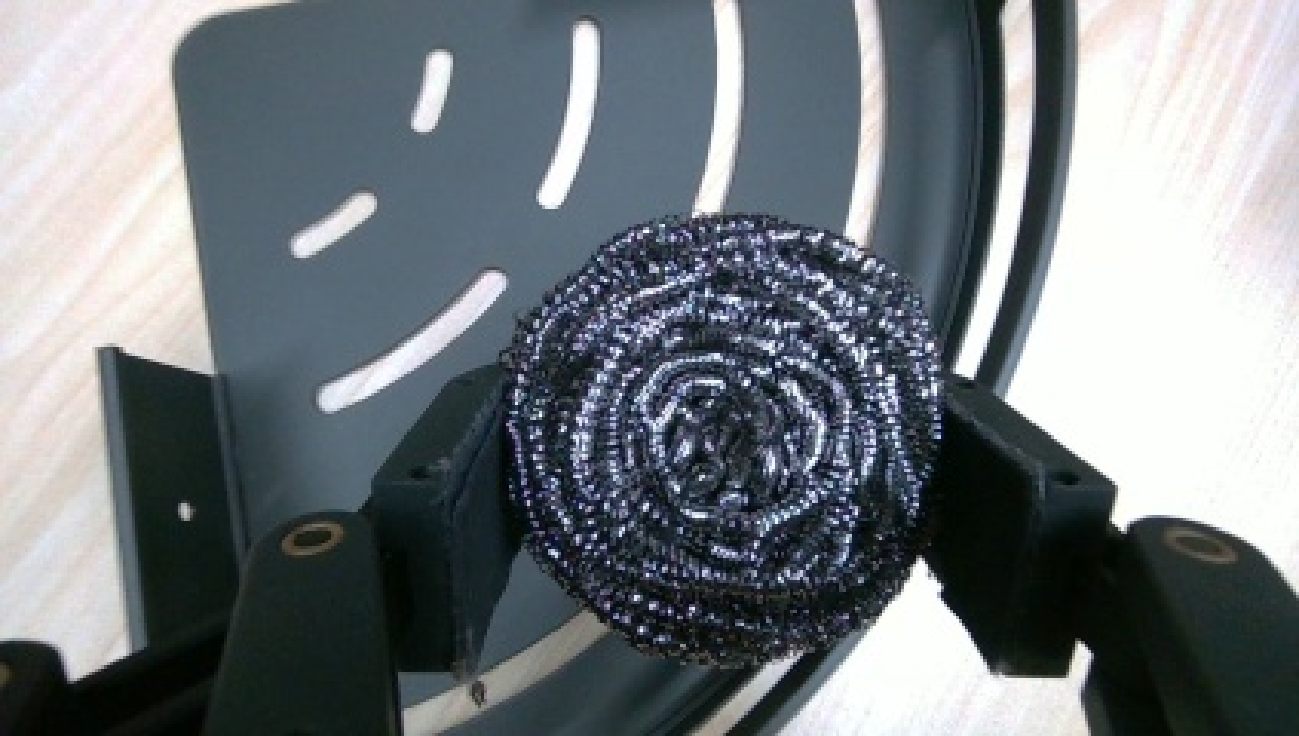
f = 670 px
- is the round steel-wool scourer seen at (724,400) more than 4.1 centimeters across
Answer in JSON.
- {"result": true}
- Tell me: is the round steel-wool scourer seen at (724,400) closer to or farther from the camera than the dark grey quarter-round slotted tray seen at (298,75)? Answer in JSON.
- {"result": "closer"}
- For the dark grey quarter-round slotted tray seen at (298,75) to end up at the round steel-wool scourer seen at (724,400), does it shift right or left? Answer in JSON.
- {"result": "right"}
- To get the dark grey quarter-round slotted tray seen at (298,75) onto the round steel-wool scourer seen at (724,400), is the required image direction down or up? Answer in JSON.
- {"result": "down"}
